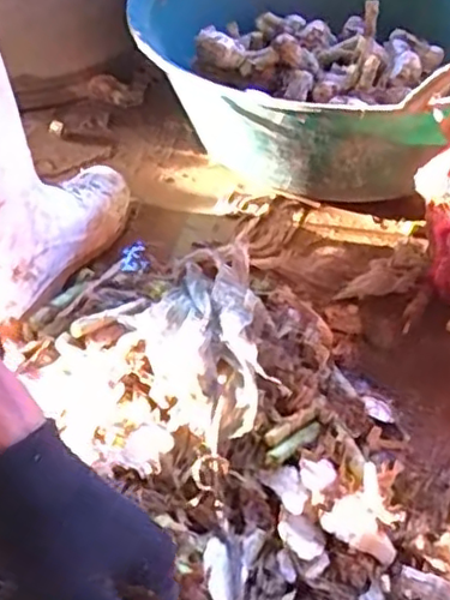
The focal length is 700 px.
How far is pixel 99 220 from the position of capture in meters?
0.713

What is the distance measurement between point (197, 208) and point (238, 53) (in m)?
0.208

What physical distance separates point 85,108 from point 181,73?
30.6cm

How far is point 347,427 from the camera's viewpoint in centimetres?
57.4

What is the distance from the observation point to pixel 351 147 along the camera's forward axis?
0.694m

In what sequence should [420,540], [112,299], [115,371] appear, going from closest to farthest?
[420,540] → [115,371] → [112,299]

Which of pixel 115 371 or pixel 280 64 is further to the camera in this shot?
pixel 280 64

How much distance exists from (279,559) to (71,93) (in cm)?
70.1

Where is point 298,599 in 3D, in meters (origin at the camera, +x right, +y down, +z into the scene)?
(0.050, 0.198, 0.490)

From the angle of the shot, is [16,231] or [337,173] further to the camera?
[337,173]

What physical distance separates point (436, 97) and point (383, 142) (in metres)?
0.093

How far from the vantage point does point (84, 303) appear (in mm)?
650

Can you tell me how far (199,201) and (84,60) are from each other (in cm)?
21.8

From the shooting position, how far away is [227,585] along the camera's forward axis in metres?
0.476

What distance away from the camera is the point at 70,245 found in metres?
0.682

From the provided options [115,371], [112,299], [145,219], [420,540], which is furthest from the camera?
[145,219]

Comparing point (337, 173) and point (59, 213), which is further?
point (337, 173)

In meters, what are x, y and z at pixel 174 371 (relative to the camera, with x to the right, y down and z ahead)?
(-0.039, 0.055, 0.567)

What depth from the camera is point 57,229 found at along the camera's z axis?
25.88 inches

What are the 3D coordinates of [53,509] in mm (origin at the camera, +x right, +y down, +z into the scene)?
(-68, 82, 295)

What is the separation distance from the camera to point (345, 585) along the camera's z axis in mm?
506

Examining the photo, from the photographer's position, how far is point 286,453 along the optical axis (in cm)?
54.6

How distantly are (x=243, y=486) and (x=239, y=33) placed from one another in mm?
614
